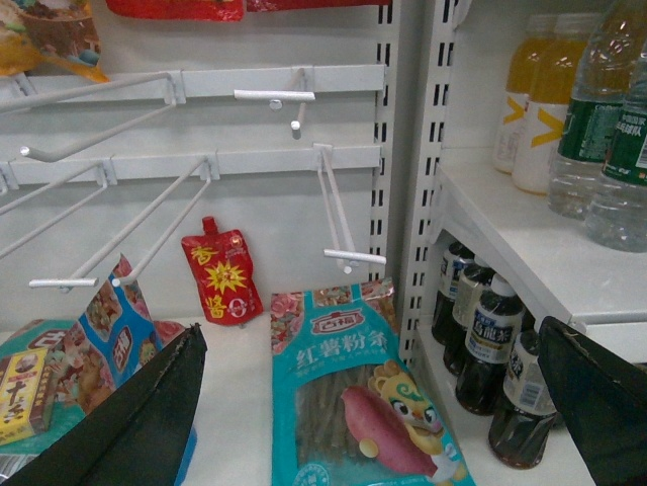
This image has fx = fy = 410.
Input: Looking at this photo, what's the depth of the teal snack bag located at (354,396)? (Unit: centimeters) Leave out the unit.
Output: 46.5
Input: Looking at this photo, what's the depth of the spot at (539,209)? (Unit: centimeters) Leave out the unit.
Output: 44.0
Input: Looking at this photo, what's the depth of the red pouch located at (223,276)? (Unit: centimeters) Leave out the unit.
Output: 61.8
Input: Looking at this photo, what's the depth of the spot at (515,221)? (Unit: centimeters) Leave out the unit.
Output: 41.4
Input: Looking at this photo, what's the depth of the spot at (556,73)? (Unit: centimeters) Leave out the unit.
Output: 41.3
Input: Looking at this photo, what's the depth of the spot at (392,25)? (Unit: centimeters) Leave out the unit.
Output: 49.3
